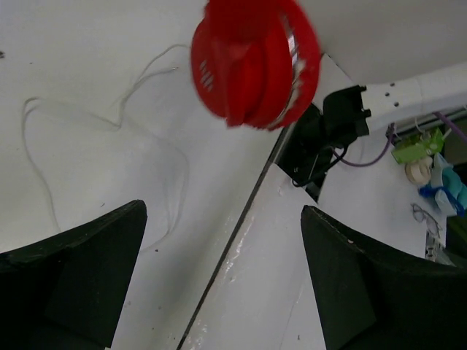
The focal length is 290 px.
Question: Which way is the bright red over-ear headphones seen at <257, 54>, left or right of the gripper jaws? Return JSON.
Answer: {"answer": "right"}

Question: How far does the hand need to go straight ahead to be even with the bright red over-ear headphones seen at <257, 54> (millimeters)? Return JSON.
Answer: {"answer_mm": 55}

